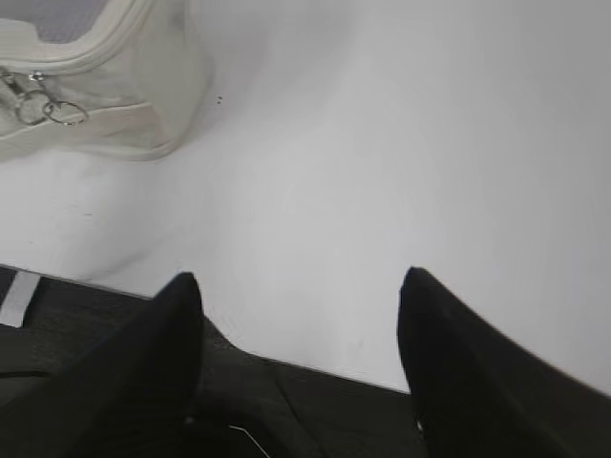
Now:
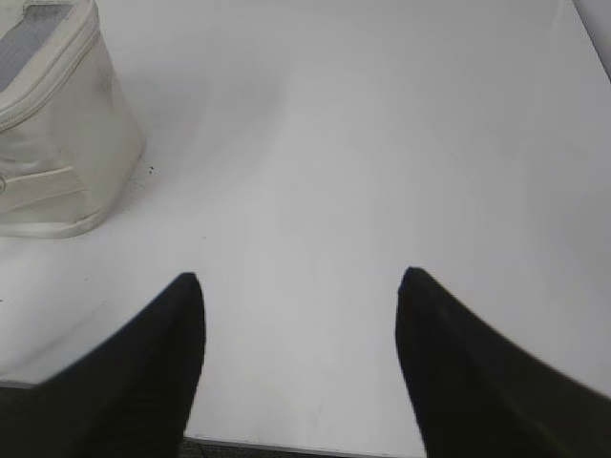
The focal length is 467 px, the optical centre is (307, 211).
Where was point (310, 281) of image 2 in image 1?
[363, 227]
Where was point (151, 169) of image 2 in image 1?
[219, 99]
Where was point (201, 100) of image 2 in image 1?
[271, 26]
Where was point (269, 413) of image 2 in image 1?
[315, 341]
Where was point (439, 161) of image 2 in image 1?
[512, 112]
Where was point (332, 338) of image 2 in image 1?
[378, 282]
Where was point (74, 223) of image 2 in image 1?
[151, 150]
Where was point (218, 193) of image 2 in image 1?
[282, 129]
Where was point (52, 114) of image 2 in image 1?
[133, 54]
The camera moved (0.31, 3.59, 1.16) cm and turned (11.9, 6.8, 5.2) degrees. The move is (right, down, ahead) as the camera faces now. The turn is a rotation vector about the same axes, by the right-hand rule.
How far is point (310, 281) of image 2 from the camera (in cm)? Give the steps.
In image 1: (363, 227)
Lens distortion: small
Corrected for the turn = (363, 227) rotated by (-11.9, -6.8, -5.2) degrees = (314, 323)
Disparity in y = 323 − 281 = 42 px
Pixels from centre = 323 − 211 = 112 px
Depth = (focal length × move down − pixels from centre × move ahead) / disparity = (467 × 3.59 − 112 × 1.16) / 42 = (1676.53 − 129.92) / 42 = 1546.61 / 42 = 36.8 cm
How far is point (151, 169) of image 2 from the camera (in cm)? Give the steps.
In image 1: (219, 99)
Lens distortion: small
Corrected for the turn = (219, 99) rotated by (-11.9, -6.8, -5.2) degrees = (157, 207)
Disparity in y = 207 − 169 = 38 px
Pixels from centre = 207 − 211 = -4 px
Depth = (focal length × move down − pixels from centre × move ahead) / disparity = (467 × 3.59 − (-4) × 1.16) / 38 = (1676.53 − (-4.64)) / 38 = 1681.17 / 38 = 44.2 cm
